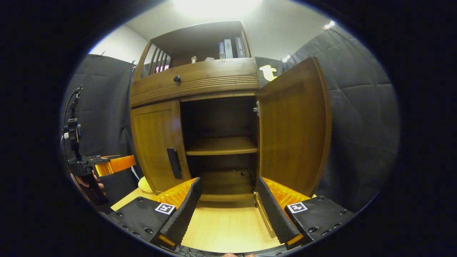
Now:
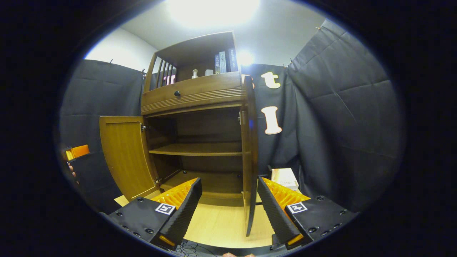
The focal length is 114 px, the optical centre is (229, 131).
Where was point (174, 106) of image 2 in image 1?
[172, 94]
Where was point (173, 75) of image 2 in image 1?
[167, 66]
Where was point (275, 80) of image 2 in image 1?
[274, 73]
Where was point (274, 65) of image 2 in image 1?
[272, 59]
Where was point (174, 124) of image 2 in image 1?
hidden
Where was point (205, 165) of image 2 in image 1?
[204, 163]
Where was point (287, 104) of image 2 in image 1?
hidden
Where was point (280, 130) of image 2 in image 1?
hidden
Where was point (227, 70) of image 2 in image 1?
[235, 57]
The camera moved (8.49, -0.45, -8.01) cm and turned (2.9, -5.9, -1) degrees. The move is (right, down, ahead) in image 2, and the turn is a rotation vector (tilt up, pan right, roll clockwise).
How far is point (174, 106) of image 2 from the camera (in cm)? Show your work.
Match in image 1: (172, 94)
Lens distortion: too large to triangulate
Estimated depth ≈ 45.9 cm
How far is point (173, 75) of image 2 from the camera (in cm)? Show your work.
Match in image 1: (167, 66)
Lens distortion: too large to triangulate
Estimated depth ≈ 77.3 cm
